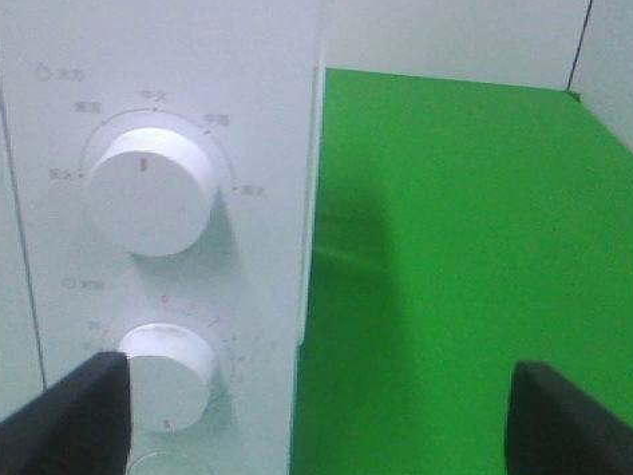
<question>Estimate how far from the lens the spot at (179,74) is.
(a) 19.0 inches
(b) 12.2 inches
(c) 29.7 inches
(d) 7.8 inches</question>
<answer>d</answer>
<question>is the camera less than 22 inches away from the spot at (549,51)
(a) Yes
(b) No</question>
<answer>b</answer>
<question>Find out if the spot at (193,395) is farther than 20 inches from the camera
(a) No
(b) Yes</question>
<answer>a</answer>
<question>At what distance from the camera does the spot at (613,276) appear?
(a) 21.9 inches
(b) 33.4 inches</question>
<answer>a</answer>
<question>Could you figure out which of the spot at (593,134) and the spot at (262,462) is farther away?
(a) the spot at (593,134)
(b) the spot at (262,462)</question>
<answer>a</answer>
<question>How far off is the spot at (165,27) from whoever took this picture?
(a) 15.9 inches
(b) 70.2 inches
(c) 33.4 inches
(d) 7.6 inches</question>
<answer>d</answer>
